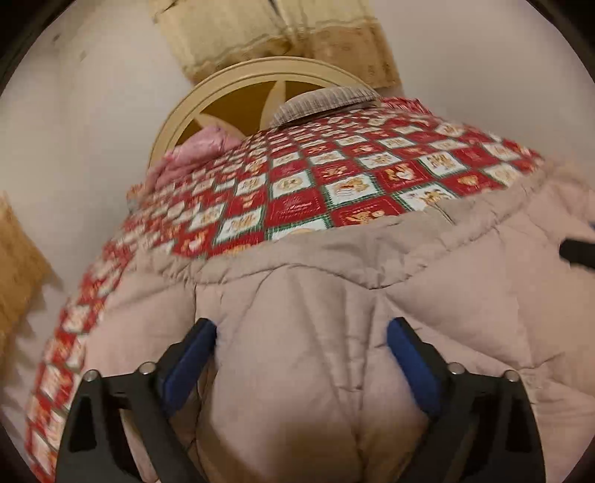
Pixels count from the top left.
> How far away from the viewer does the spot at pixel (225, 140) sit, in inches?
Its depth is about 45.5 in.
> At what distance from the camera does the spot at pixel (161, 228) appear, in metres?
Looks like 0.523 m.
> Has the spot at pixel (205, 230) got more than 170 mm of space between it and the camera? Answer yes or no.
yes
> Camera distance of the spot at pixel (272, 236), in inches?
Estimated at 12.3 in.
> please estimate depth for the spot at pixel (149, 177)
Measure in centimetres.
About 107.6 cm.
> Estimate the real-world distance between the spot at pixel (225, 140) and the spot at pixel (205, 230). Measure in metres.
Around 1.009 m, point to point.
